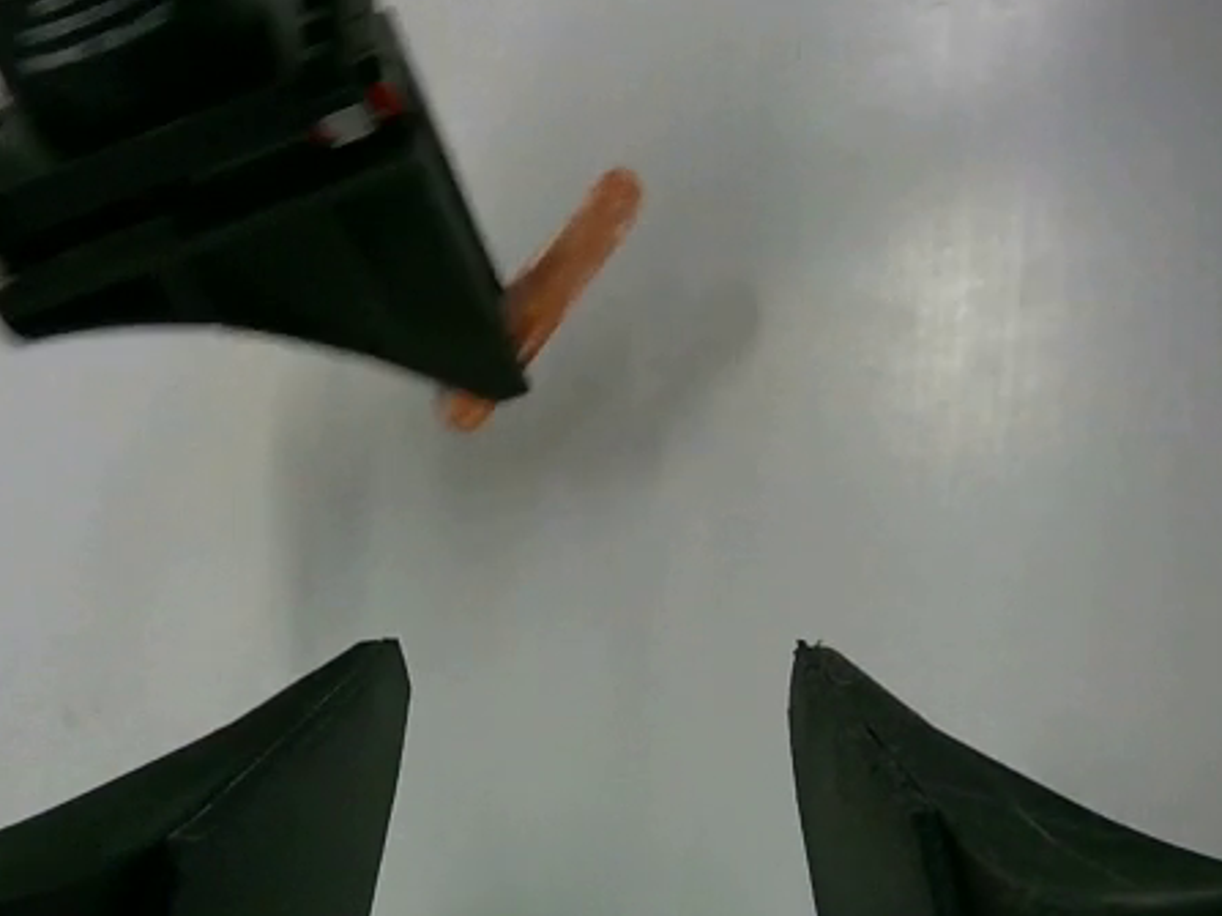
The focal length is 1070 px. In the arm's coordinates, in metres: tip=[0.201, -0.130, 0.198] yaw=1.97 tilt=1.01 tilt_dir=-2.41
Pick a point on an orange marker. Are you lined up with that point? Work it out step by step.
Orange marker: pixel (545, 293)
Going straight down, the gripper lands at: (905, 633)
Error right in the image ≈ -0.073 m
Error up in the image ≈ 0.092 m
Image right, in the arm's axes = (cos(yaw), sin(yaw)) = (cos(1.97), sin(1.97)) = (-0.389, 0.921)
Image up, in the arm's axes = (-sin(yaw), cos(yaw)) = (-0.921, -0.389)
Move = error right * image right + error up * image up = -0.073 * (-0.389, 0.921) + 0.092 * (-0.921, -0.389) = (-0.056, -0.103) m
Goal = tip + move = (0.201, -0.130) + (-0.056, -0.103) = (0.145, -0.233) m
Distance to move = sqrt((-0.056)^2 + (-0.103)^2) = 0.117 m
Lined up (within 0.02 m)? 0.117 >= 0.02, so no
